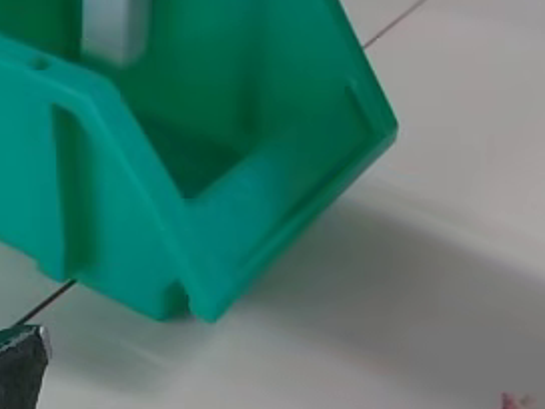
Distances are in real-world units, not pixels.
From the spot at (59,245) to the spot at (99,133) it is 0.053 m.
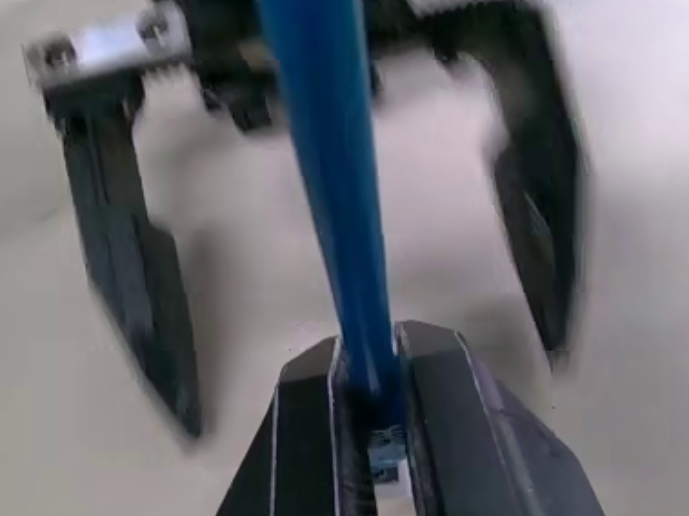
From the spot at (242,80) to the spot at (495,455) it is 0.122 m.
